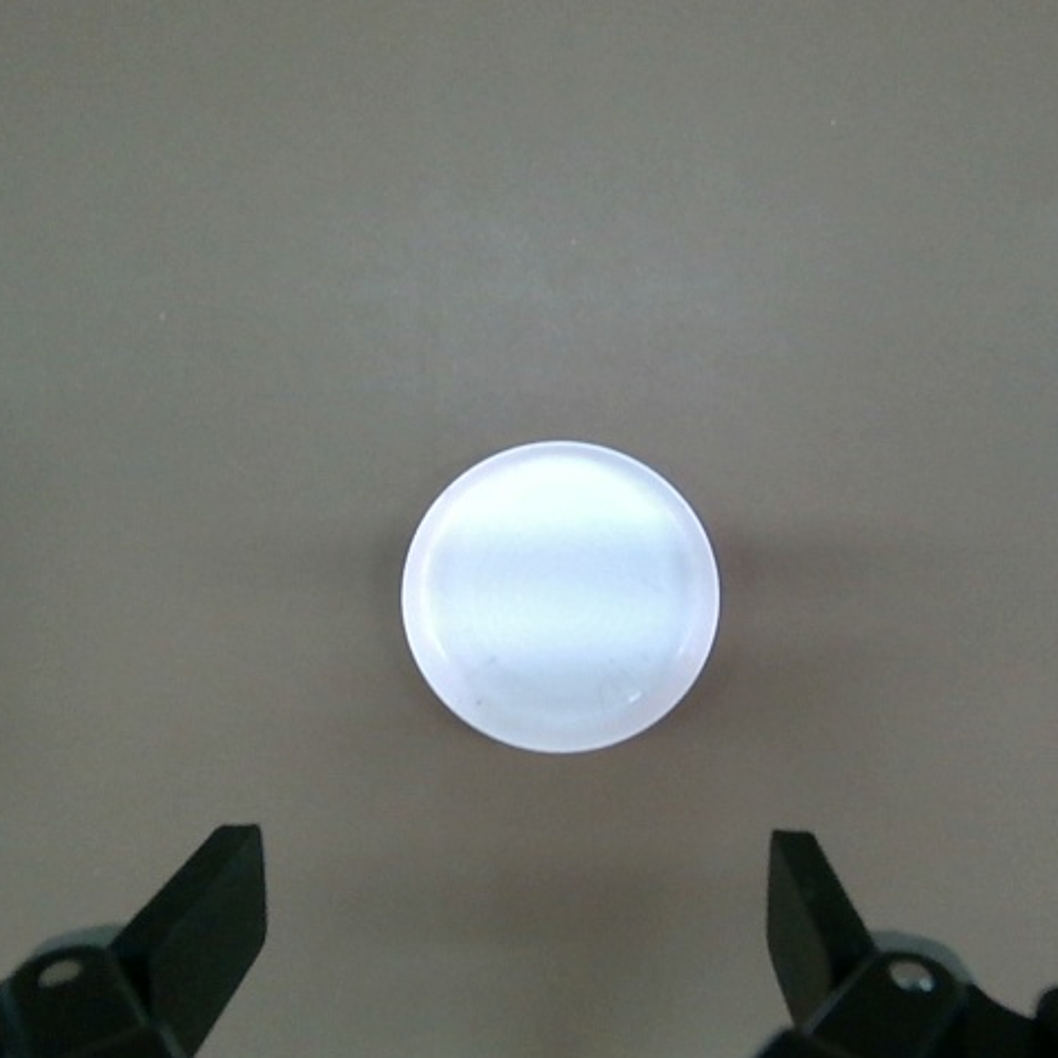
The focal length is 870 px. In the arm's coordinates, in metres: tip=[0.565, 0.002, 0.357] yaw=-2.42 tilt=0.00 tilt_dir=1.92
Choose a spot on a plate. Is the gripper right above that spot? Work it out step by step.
Plate: at (560, 569)
Going straight down, the gripper lands at: (559, 565)
Error right in the picture ≈ 0.000 m
Error up in the picture ≈ -0.001 m
Picture right, in the arm's axes = (cos(yaw), sin(yaw)) = (cos(-2.42), sin(-2.42)) = (-0.751, -0.661)
Picture up, in the arm's axes = (-sin(yaw), cos(yaw)) = (0.661, -0.751)
Move = error right × picture right + error up × picture up = 0.000 × (-0.751, -0.661) + (-0.001) × (0.661, -0.751) = (-0.001, 0.001) m
New position = tip + move = (0.565, 0.002) + (-0.001, 0.001) = (0.564, 0.003) m
Length of the move = √((-0.001)² + 0.001²) = 0.001 m
Lined up (within 0.02 m)? 0.001 < 0.02, so yes
